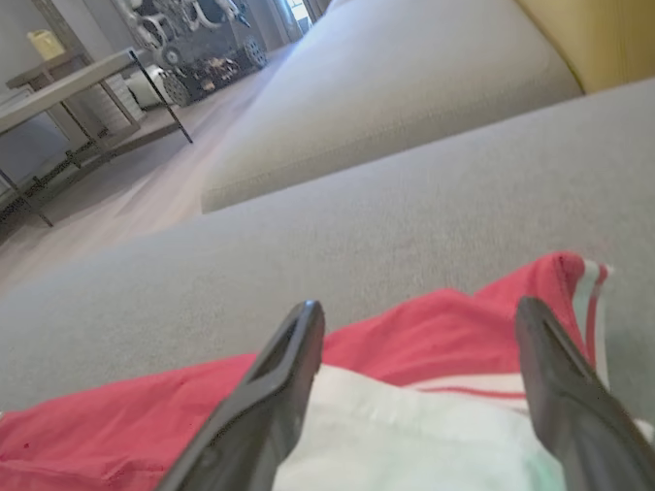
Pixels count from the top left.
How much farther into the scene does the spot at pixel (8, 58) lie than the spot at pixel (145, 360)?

273.3 cm.

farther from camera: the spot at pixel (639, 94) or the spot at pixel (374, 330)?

The spot at pixel (639, 94).

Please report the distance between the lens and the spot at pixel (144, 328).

37.0 cm.

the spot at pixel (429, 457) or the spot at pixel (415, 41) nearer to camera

The spot at pixel (429, 457).

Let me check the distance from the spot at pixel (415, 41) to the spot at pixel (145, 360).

69.8 cm.

